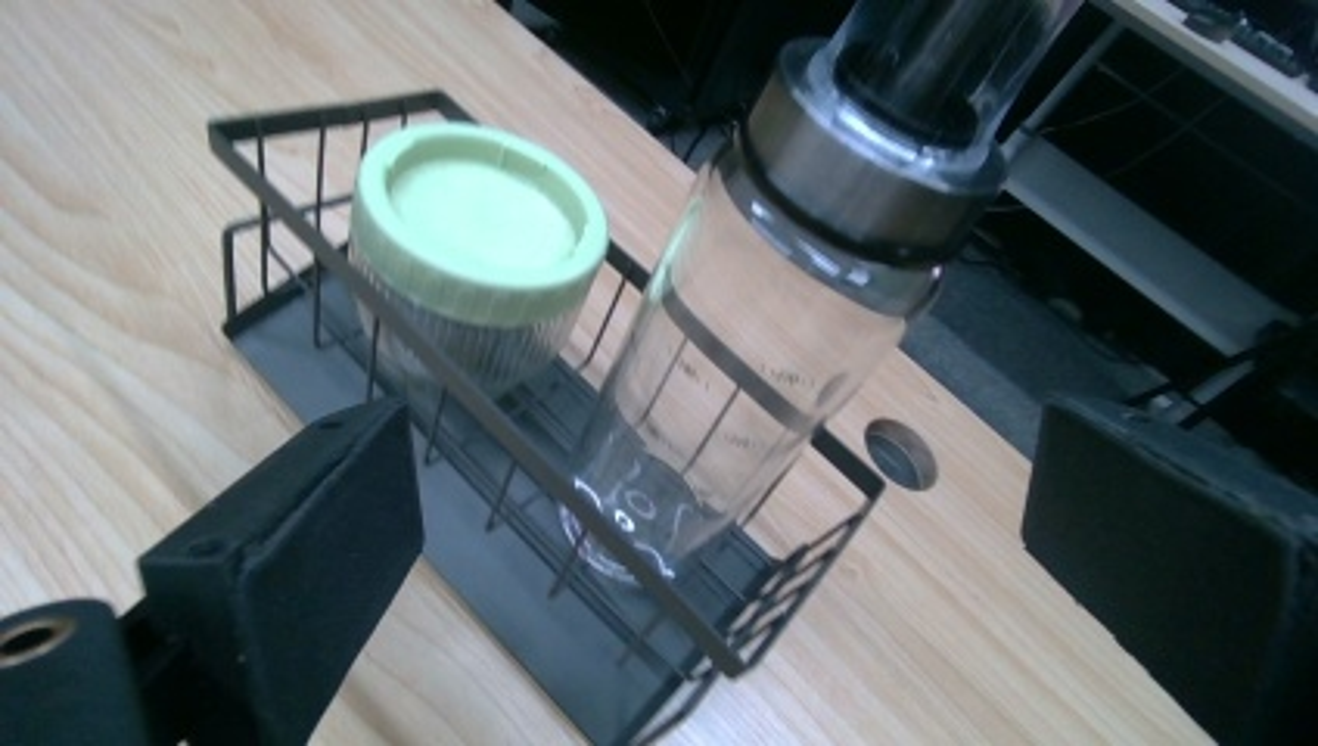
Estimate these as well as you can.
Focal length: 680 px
Operator: hey, quick one: if someone slid the pale green lid over to the metal collar, would it be getting closer to the camera or farther from it?
Robot: closer
Operator: Which direction, right or left, gets the pale green lid over to the metal collar?
Robot: right
Operator: Is the pale green lid less than 2 in wide?
Robot: No
